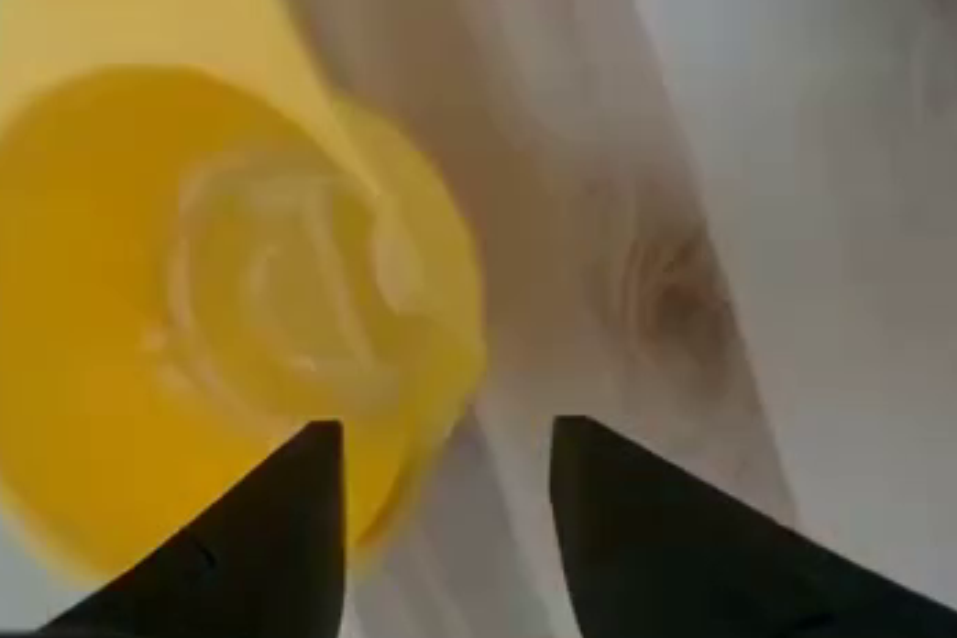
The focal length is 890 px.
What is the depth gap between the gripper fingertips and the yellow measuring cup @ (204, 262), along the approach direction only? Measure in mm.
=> 49mm more.
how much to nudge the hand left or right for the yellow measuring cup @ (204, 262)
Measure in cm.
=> Should be 4cm to the left.
